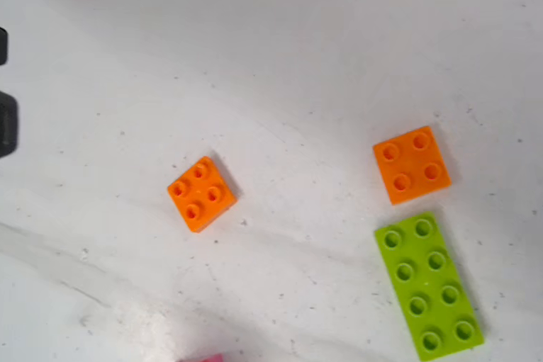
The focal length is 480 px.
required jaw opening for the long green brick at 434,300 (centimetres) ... 3
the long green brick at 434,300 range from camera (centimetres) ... 24
